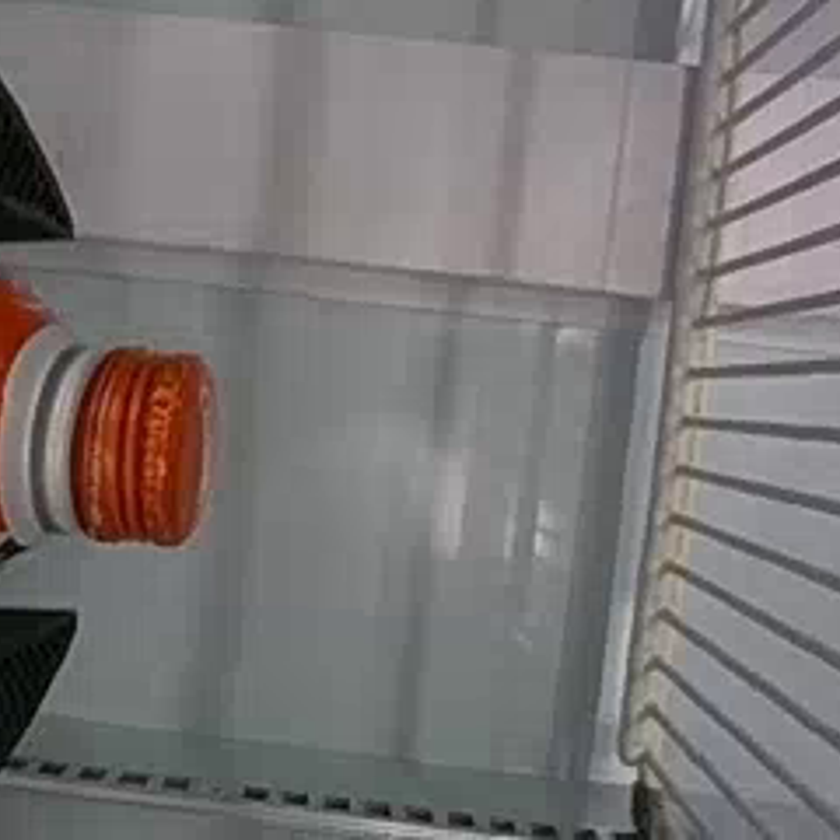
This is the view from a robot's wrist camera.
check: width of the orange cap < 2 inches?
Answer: yes
